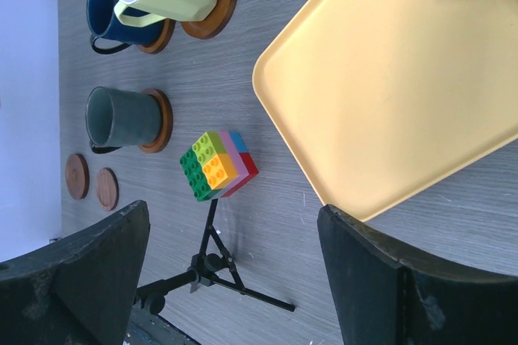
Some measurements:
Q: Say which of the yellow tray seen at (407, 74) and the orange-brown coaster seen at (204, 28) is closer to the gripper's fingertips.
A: yellow tray
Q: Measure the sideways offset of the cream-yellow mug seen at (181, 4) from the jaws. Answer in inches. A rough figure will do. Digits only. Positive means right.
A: -3
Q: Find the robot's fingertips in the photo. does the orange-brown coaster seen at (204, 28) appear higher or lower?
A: higher
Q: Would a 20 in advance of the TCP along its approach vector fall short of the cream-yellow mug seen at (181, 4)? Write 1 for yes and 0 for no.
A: 0
